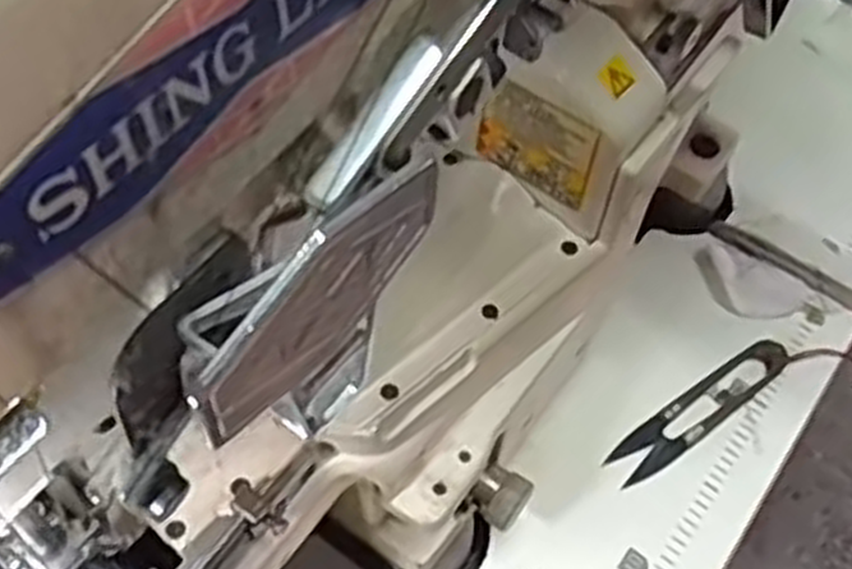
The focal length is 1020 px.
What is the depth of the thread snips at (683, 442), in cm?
46.6
